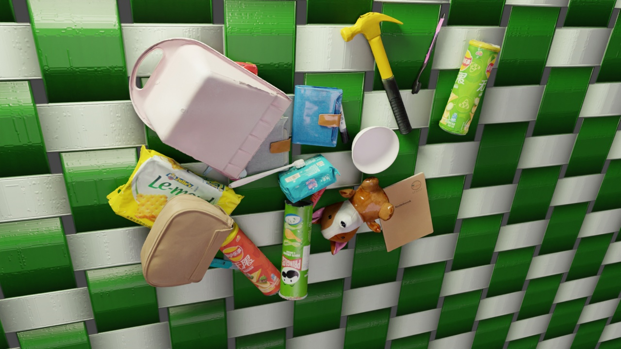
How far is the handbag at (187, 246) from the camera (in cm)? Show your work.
Opposite edges: (207, 201), (155, 287)
Real span ~ 20.7 cm
Span in the image = sqrt((207 - 155)**2 + (287 - 201)**2) = 100 px
Focal length ~ 450 px
Distance from the camera = focal length * real span / span in the image = 450 * 20.7 / 100 = 93.2 cm
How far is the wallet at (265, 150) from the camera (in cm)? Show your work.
Opposite edges: (288, 119), (247, 174)
Real span ~ 15.3 cm
Span in the image = sqrt((288 - 247)**2 + (174 - 119)**2) = 69 px
Distance from the camera = focal length * real span / span in the image = 450 * 15.3 / 69 = 99.8 cm
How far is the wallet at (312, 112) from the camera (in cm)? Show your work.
Opposite edges: (317, 86), (317, 145)
Real span ~ 13.2 cm
Span in the image = 145 - 86 = 59 px
Distance from the camera = focal length * real span / span in the image = 450 * 13.2 / 59 = 100.7 cm
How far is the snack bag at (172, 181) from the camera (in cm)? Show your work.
Opposite edges: (139, 152), (239, 202)
Real span ~ 24.1 cm
Span in the image = sqrt((239 - 139)**2 + (202 - 152)**2) = 112 px
Distance from the camera = focal length * real span / span in the image = 450 * 24.1 / 112 = 96.8 cm
